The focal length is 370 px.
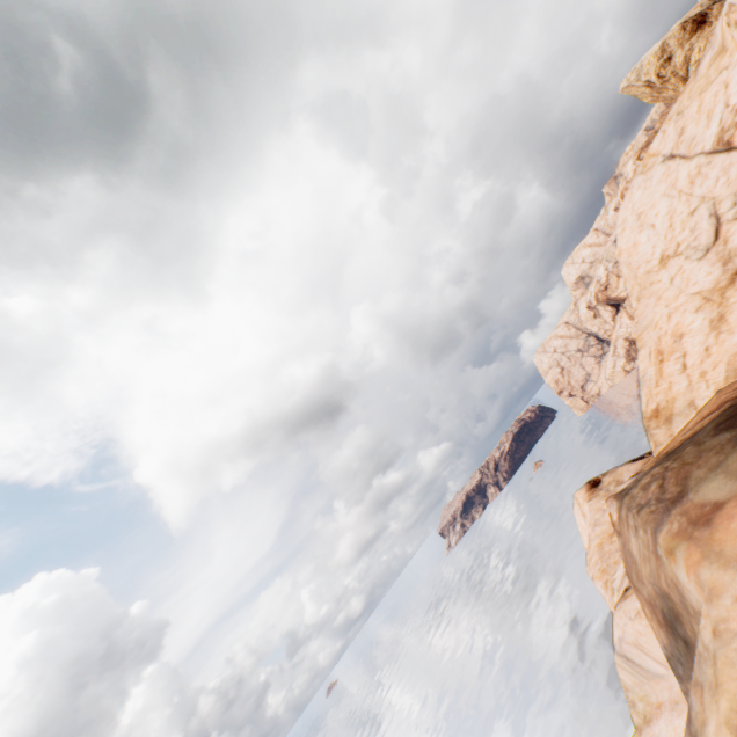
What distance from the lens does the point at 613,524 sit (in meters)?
8.75

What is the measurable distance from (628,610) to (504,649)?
75846 mm

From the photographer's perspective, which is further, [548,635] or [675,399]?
[548,635]

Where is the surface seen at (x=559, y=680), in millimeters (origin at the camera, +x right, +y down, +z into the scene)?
(25563, 41725, 49471)

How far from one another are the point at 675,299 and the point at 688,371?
2.60 meters

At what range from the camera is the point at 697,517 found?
19.1ft

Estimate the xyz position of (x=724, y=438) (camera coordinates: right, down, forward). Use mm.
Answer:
(5966, 1173, 6183)

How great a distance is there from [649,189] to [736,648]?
15.9 meters

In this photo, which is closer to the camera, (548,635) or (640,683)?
(640,683)

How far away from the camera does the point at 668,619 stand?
6352mm

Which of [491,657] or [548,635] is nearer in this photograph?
[548,635]

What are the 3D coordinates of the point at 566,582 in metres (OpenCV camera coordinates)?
(35.23, 37.99, 65.80)

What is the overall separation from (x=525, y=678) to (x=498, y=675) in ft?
33.9

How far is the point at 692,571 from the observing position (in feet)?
17.6

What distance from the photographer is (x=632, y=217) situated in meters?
15.2

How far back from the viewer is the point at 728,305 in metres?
11.1

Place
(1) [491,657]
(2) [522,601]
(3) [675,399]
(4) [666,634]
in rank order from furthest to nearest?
(2) [522,601], (1) [491,657], (3) [675,399], (4) [666,634]

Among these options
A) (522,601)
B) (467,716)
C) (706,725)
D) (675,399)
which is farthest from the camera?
(522,601)

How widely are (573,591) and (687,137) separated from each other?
7028 centimetres

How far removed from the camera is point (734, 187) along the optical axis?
1111cm

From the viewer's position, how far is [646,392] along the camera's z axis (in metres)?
13.2

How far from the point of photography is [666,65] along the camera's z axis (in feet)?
212

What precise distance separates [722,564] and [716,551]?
9.3 inches
